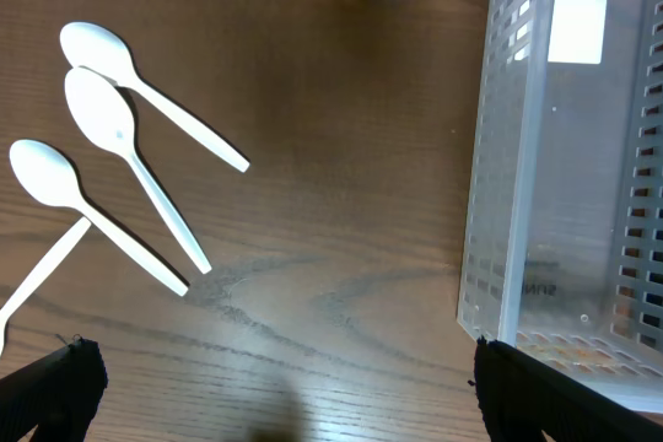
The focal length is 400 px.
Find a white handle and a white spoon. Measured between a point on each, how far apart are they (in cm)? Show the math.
White handle: at (55, 255), depth ≈ 29.5 cm
White spoon: at (44, 172), depth ≈ 28.9 cm
Offset across the image ≈ 6.2 cm
Depth offset = 29.5 - 28.9 = 0.6 cm
Total distance = √(offset across the image² + depth offset²) = √(6.2² + 0.6²) = 6.2 cm
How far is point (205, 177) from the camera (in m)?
0.29
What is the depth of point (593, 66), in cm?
27.2
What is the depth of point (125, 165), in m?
0.29
